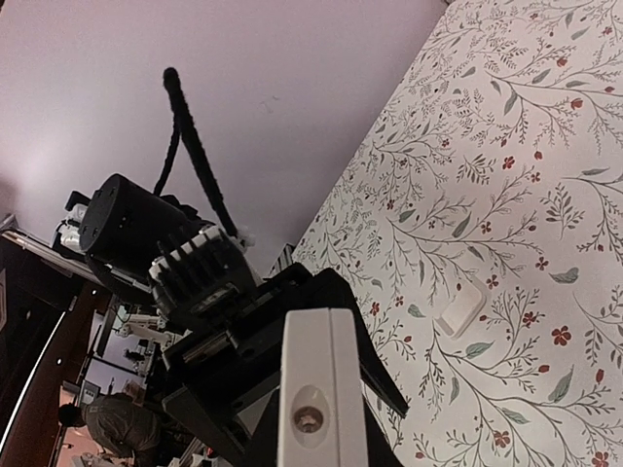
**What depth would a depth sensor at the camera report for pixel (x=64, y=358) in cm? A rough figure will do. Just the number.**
362

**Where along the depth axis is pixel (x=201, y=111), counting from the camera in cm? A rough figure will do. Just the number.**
65

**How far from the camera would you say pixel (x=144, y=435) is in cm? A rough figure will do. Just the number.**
205

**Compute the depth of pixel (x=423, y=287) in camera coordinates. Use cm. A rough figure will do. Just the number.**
37

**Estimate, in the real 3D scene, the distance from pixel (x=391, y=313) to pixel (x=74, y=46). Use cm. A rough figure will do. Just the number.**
80

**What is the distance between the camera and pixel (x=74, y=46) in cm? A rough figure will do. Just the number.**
51

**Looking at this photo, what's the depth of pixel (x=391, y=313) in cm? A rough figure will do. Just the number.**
40

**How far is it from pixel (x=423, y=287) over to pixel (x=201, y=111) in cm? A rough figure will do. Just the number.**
56

